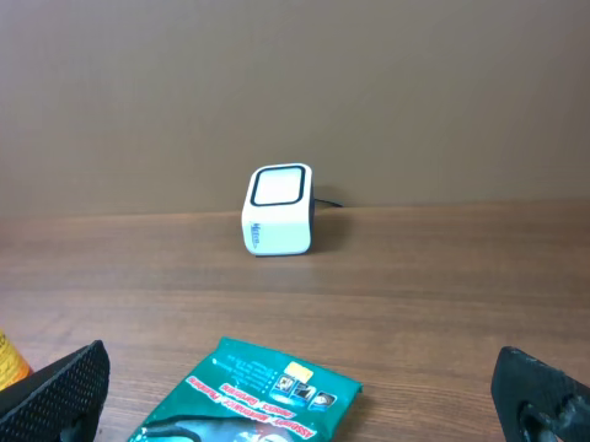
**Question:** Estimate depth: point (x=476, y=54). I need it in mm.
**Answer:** 503 mm

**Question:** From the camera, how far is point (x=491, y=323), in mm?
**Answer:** 357 mm

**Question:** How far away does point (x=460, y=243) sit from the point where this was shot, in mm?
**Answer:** 488 mm

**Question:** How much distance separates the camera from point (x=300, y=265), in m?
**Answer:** 0.498 m

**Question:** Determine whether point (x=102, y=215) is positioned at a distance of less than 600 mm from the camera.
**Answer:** no

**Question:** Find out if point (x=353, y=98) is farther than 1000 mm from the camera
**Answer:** no

